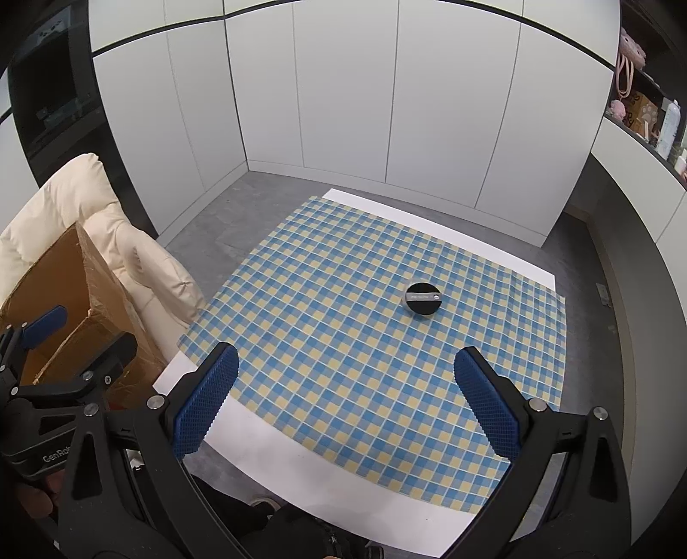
> Depth to the point at (x=553, y=260), please. (Unit: inches) Return JSON.
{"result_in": 42.3}
> Which lies at a shorter distance from the camera: the point at (x=138, y=225) or the point at (x=349, y=454)? Return JSON.
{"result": "point at (x=349, y=454)"}
> How far away does the point at (x=341, y=180) sit from the point where this was shot, in inches? Return JSON.
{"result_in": 53.8}
> Let me know the depth of the point at (x=450, y=293). (Unit: inches) Return JSON.
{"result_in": 16.1}
> How far off is the point at (x=417, y=315) from whoever took this picture, in inches? Return JSON.
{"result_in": 15.1}
> Work out how far the point at (x=349, y=454) is from the point at (x=341, y=180). (Unit: inches) Return JSON.
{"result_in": 51.6}
> Report the depth value at the point at (x=217, y=300). (Unit: inches) Return JSON.
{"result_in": 15.6}
